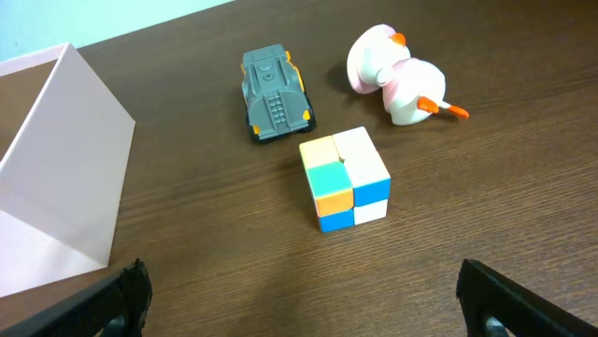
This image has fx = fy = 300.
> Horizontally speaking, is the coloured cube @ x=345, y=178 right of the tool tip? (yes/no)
Yes
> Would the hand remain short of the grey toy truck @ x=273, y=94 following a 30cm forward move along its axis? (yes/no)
No
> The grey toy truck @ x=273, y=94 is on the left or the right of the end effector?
Left for the grey toy truck @ x=273, y=94.
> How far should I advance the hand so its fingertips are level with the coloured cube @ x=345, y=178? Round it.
Around 0.10m to go.
